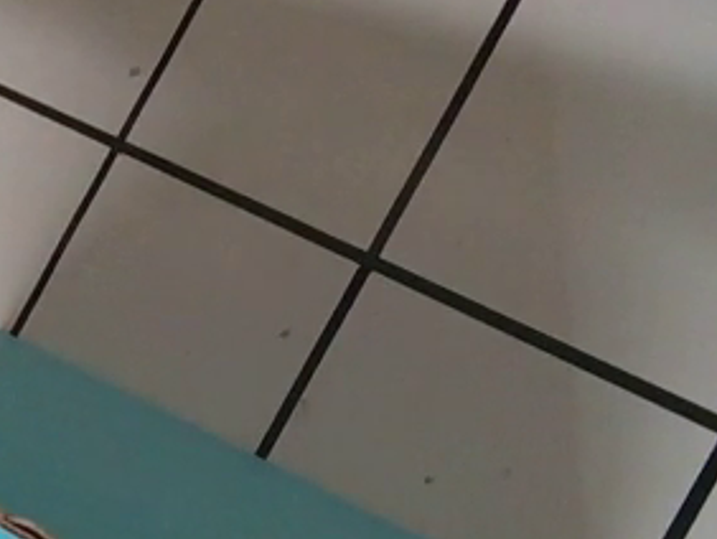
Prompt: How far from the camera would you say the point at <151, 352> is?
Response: 29.3 cm

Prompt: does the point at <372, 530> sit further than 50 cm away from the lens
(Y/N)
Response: N

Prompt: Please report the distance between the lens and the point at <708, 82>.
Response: 25.8 cm

